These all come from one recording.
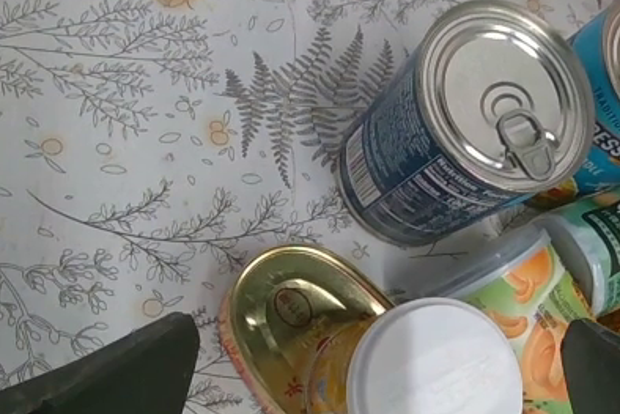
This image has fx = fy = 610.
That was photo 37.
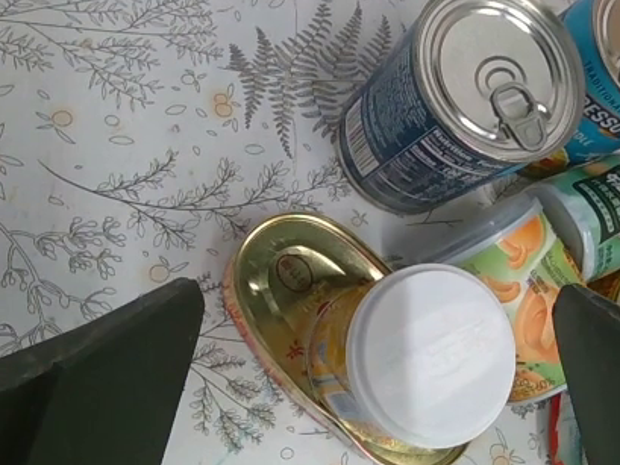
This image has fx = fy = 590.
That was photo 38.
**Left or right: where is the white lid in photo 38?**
Right

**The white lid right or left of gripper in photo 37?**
Right

